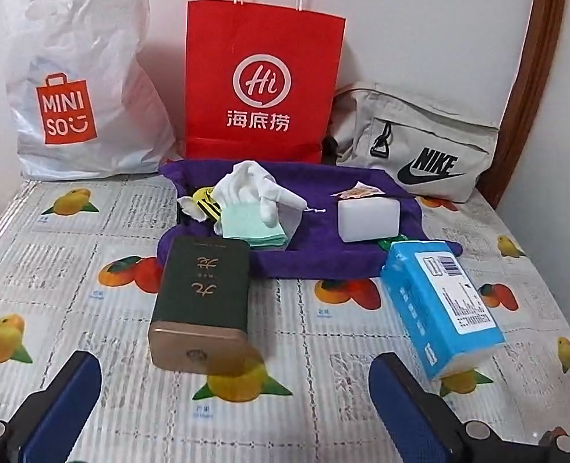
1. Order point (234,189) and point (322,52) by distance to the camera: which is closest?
point (234,189)
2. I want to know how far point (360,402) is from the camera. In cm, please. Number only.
30.1
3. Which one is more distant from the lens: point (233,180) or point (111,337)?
point (233,180)
